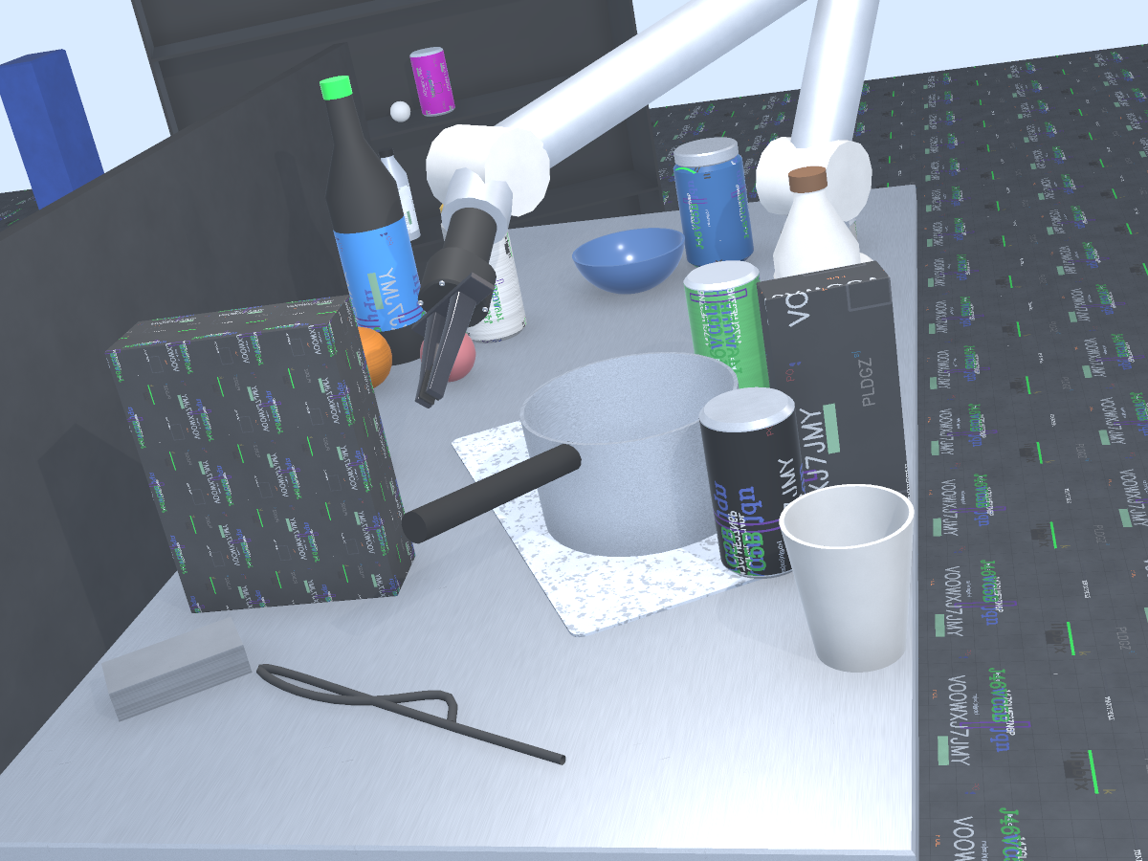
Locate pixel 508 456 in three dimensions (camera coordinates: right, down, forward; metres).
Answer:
(-0.058, 0.023, 1.271)

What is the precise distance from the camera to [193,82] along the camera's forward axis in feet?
9.127

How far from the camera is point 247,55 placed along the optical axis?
9.143 feet

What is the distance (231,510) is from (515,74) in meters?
2.019

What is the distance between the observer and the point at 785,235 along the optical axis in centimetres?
115.8

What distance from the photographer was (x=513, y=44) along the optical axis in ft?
9.519

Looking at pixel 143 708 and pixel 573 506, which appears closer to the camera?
pixel 143 708

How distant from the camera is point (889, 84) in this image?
17.554 feet

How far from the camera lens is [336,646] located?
1034mm

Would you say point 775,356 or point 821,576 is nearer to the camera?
point 821,576

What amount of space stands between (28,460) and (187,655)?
287 mm

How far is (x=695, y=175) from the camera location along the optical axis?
1.596 meters

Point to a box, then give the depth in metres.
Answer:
[838,373], 1.027 metres

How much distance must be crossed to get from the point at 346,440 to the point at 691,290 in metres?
0.358

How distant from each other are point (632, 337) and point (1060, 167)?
2.947 meters

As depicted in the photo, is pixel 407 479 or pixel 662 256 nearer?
pixel 407 479

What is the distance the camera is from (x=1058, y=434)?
260.4 centimetres

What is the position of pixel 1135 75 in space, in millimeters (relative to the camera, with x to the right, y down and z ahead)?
(1894, -1200, 4841)
